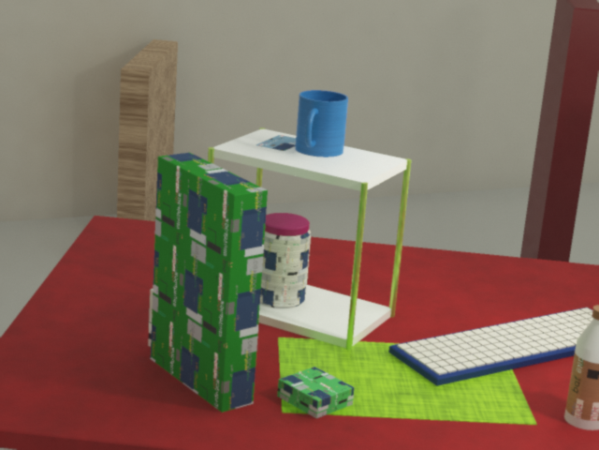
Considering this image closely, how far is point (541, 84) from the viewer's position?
5.098m

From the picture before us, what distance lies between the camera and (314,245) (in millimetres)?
2457

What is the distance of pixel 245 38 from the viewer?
14.769 ft

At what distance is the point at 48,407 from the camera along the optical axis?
1745mm

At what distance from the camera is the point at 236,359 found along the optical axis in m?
1.753

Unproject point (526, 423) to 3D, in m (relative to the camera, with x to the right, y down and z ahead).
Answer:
(0.332, 0.290, 1.804)

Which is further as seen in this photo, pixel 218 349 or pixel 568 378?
pixel 568 378

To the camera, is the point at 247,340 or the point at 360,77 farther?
the point at 360,77

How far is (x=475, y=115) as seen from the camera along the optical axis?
16.463ft

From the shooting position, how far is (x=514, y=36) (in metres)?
4.965

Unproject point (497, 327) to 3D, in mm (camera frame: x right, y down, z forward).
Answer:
(335, 173, 2087)

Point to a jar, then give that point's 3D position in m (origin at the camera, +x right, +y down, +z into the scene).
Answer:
[284,261], at (-0.024, 0.060, 2.066)

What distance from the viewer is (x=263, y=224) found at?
1706 millimetres

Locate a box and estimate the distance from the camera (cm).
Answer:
(315, 392), 178.4 cm

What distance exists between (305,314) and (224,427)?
400 mm

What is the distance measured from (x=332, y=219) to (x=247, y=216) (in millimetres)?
2969

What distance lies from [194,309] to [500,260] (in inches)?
34.14

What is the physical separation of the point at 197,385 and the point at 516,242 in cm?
291.3

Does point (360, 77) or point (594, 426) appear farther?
point (360, 77)
